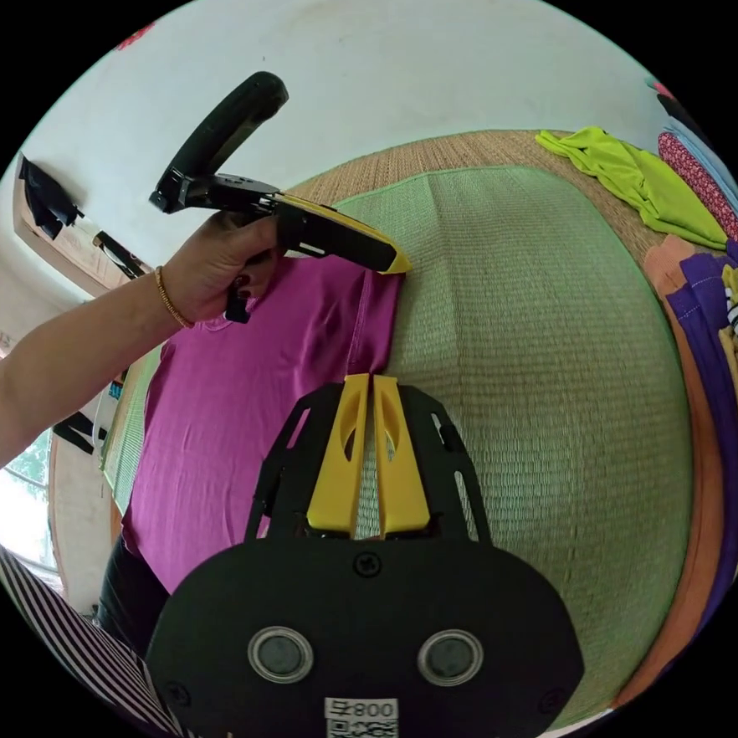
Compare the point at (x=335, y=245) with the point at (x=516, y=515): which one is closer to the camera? point at (x=516, y=515)
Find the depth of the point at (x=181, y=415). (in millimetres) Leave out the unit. 311
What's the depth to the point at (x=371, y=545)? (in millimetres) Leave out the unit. 46
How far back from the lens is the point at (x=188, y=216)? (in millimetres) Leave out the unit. 606
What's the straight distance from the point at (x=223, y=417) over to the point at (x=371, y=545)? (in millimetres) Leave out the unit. 281
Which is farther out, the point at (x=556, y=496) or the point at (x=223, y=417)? point at (x=223, y=417)
